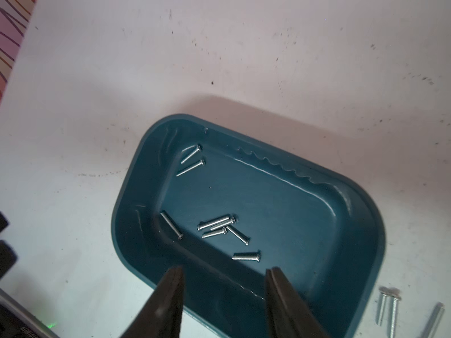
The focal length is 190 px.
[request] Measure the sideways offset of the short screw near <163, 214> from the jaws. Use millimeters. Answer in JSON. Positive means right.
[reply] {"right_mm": -89}
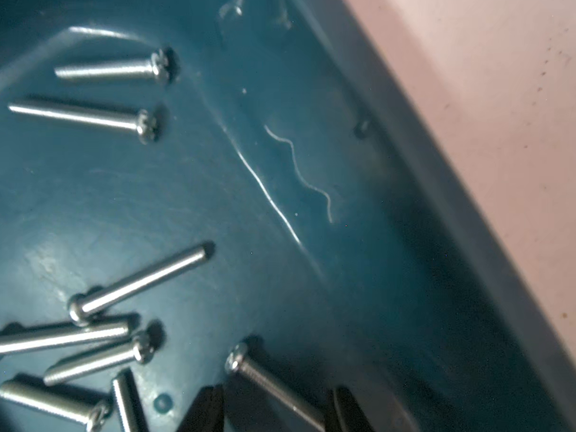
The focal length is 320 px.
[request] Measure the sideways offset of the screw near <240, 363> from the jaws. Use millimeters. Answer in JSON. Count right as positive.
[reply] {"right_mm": -14}
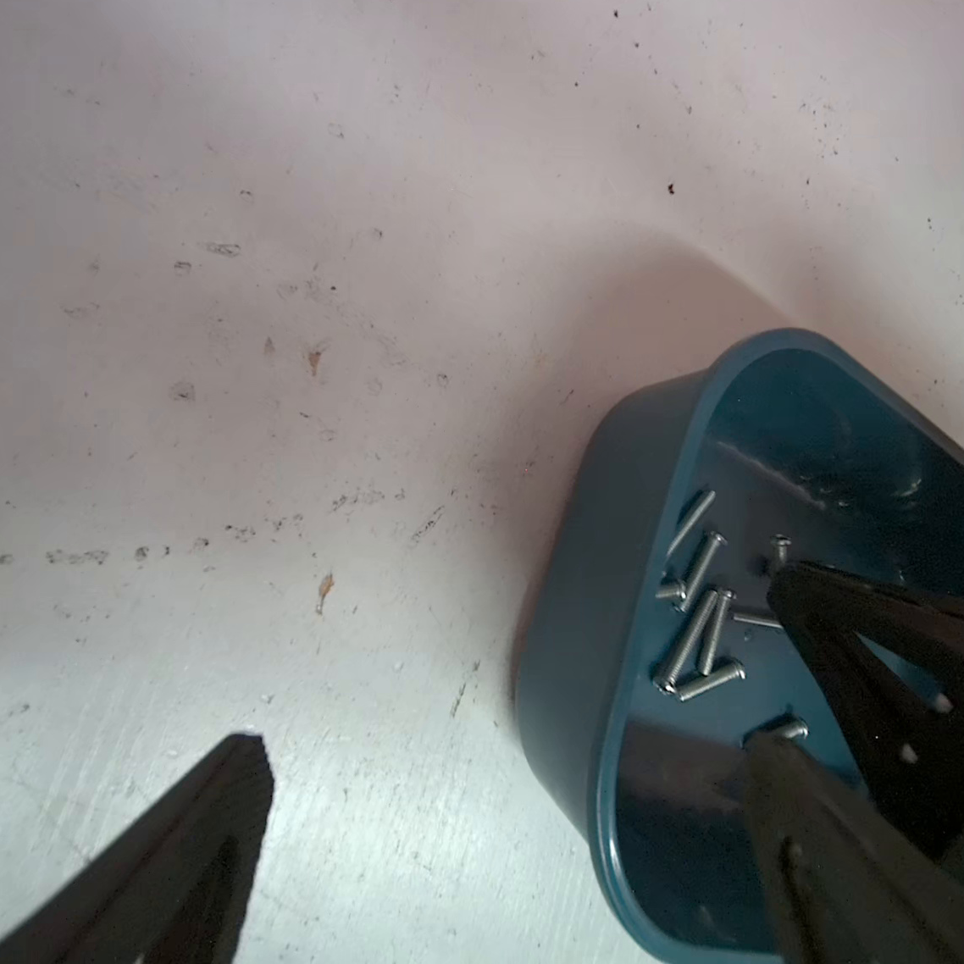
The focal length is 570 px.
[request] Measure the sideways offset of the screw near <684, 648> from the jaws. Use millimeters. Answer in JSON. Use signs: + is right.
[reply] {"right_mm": 72}
